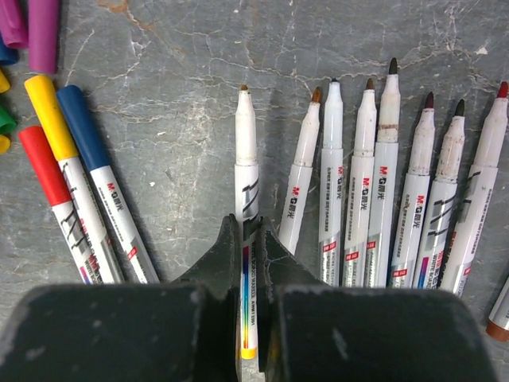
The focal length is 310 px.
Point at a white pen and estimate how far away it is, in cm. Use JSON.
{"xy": [363, 161], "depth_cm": 13.9}
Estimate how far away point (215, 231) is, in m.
0.17
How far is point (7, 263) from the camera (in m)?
0.19
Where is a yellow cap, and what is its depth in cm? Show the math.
Position in the image: (40, 87)
Edge pixels: (35, 75), (66, 158)
Apparent span = sqrt((66 - 35)**2 + (158 - 75)**2) = 89 px
Physical span ~ 4.2 cm
Depth = focal length * physical span / apparent span = 310 * 4.2 / 89 = 14.6 cm
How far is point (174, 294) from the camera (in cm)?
3.4
